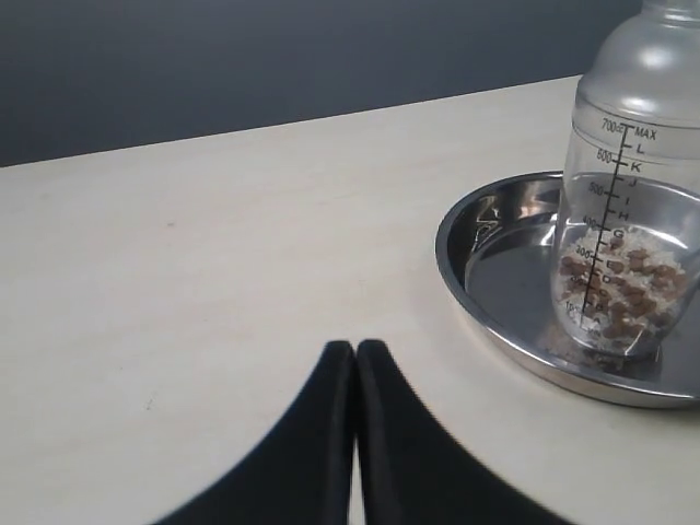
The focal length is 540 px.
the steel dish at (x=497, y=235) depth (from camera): 0.44 meters.
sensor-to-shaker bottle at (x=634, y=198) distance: 0.27 meters.
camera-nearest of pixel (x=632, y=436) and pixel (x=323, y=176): Pixel (x=632, y=436).
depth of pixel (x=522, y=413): 0.31 meters.
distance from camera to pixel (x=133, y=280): 0.43 meters.
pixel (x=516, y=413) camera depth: 0.31 meters.
